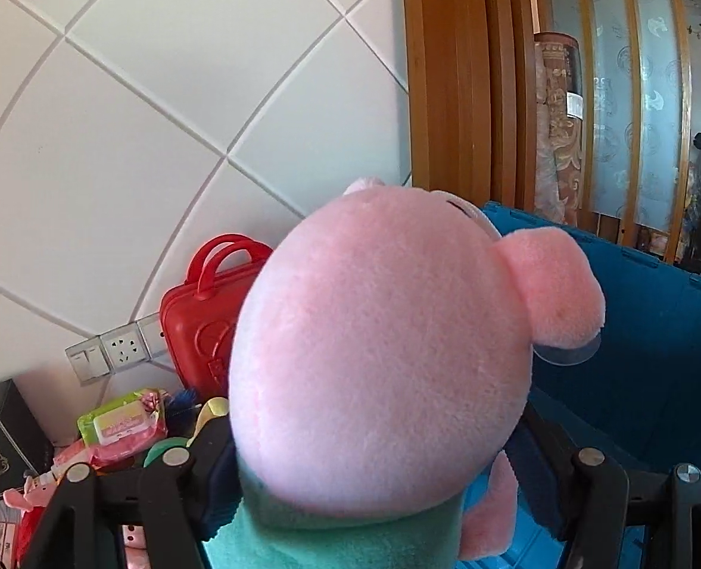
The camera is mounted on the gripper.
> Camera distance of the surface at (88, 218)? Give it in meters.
Roughly 0.513 m.
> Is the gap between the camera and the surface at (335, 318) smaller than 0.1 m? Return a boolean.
true
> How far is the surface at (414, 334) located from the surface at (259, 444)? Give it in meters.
Approximately 0.037 m.
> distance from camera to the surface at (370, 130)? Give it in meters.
It's 0.814 m away.
